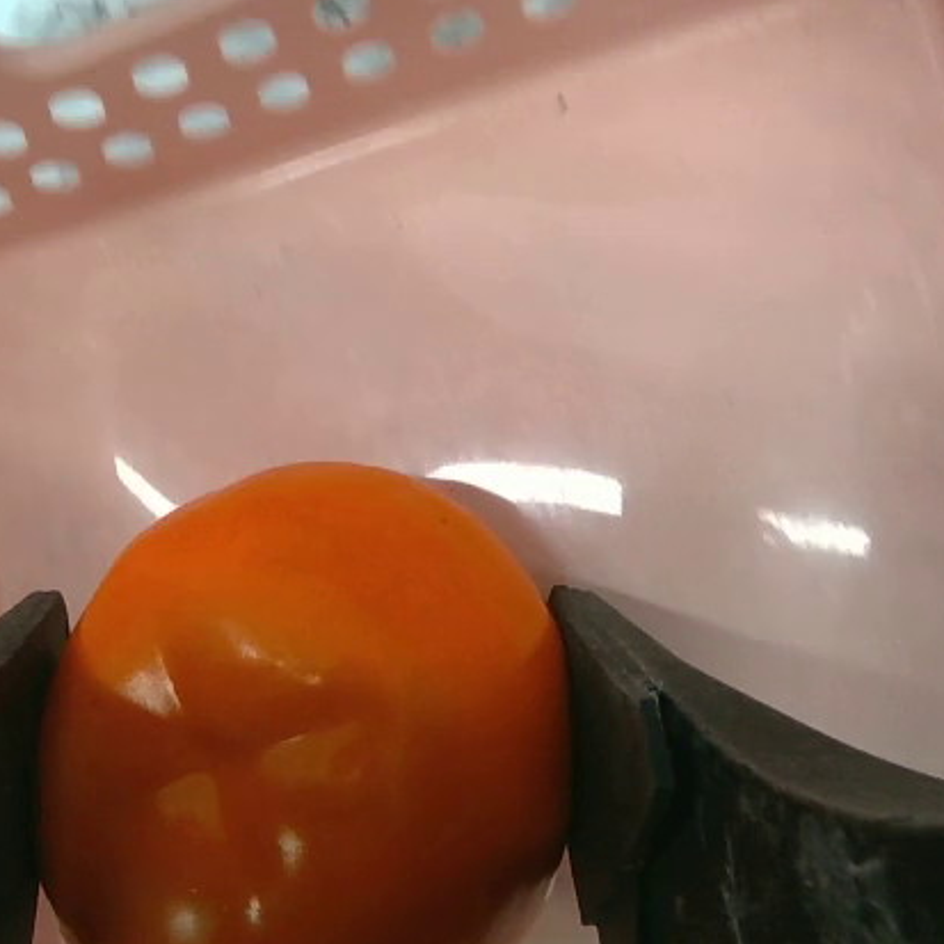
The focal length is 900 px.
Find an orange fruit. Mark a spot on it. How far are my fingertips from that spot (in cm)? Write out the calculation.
Where the fingertips would meet: pixel (315, 608), depth: about 14.9 cm
Orange fruit: pixel (309, 739), depth: about 10.0 cm
Ahead = object depth - fingertip depth = 10.0 - 14.9 = -4.9 cm
Right of the fingertips: about 0.2 cm
Down from the fingertips: about 0.9 cm
Distance = sqrt(ahead^2 + right^2 + down^2) = sqrt((-4.9)^2 + 0.2^2 + 0.9^2) = 5.0 cm
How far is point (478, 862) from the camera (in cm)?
10.3
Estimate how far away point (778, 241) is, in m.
0.15
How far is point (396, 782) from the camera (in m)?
0.10
